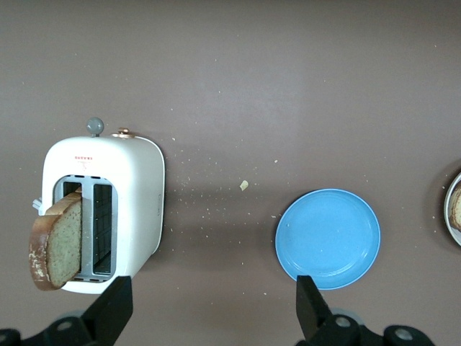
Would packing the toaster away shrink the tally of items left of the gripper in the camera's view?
Yes.
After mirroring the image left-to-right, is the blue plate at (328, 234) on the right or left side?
Left.
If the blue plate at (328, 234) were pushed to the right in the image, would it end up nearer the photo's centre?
No.
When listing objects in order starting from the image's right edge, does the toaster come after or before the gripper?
After.
